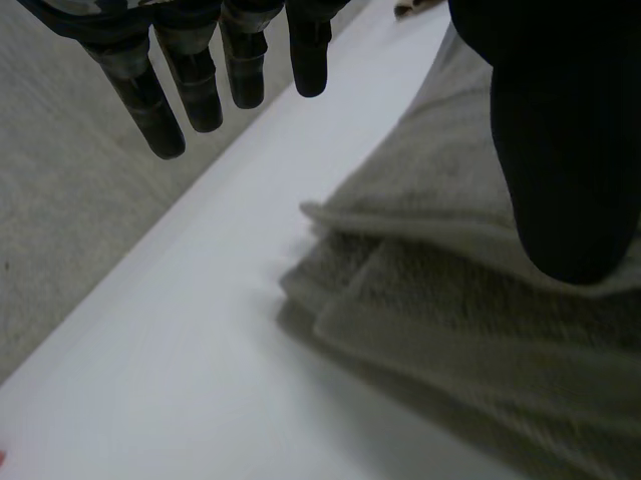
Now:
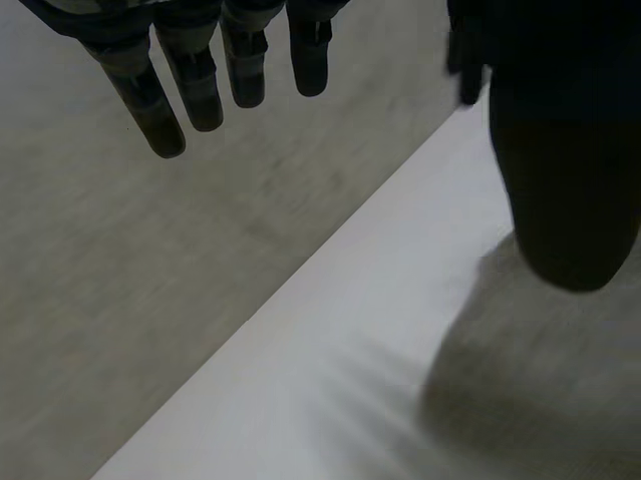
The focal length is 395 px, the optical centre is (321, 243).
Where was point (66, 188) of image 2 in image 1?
out of view
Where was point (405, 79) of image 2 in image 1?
out of view
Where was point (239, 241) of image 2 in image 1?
[113, 155]
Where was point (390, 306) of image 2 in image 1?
[272, 199]
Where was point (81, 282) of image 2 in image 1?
out of view
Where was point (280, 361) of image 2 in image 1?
[157, 277]
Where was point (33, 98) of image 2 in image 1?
out of view
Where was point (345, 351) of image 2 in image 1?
[222, 253]
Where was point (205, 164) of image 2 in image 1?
[54, 58]
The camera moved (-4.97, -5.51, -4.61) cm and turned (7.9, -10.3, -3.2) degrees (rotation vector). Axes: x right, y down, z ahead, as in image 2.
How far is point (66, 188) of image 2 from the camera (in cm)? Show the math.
Match in image 1: out of view, so can't triangulate
Depth ≈ 57.0 cm
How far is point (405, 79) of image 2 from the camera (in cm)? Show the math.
Match in image 1: out of view, so can't triangulate
Depth ≈ 81.9 cm
